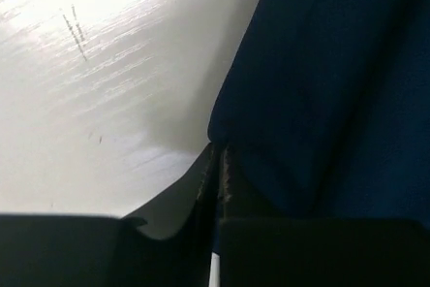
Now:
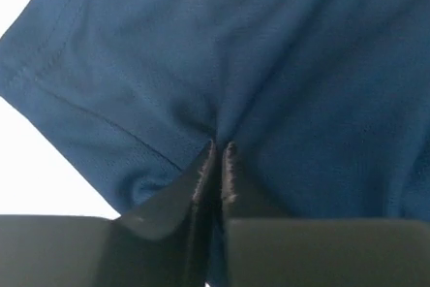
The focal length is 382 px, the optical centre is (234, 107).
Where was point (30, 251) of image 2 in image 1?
on the gripper
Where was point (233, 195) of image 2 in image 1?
on the gripper
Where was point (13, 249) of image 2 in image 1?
on the gripper
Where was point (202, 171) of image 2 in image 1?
on the gripper
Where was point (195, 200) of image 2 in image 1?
on the gripper
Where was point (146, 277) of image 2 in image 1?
on the gripper
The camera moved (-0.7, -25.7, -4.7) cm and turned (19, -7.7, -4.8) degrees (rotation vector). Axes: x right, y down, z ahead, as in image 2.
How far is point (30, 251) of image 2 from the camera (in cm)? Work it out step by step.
In image 1: it moves with the camera, so can't triangulate
Depth ≈ 3.2 cm
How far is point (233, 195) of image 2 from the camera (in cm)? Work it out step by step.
In image 1: it moves with the camera, so can't triangulate
Depth ≈ 9.3 cm
